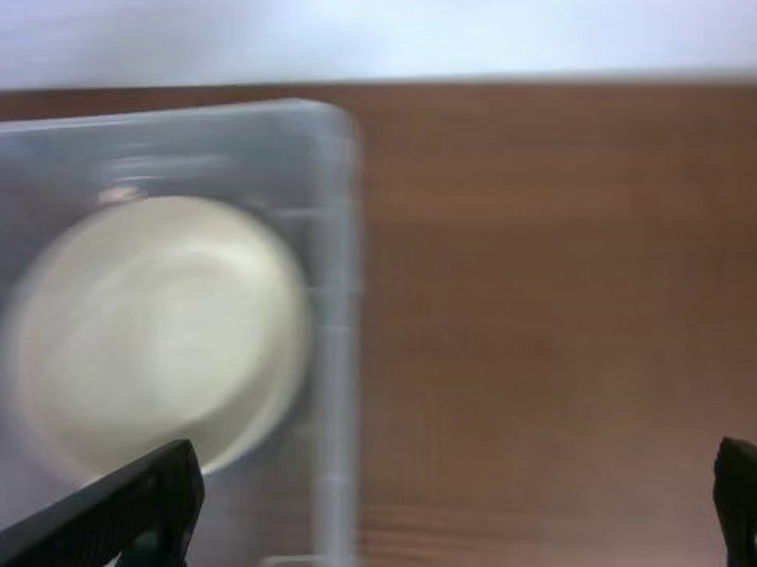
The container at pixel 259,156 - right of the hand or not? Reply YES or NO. NO
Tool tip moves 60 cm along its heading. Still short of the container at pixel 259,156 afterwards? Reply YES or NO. NO
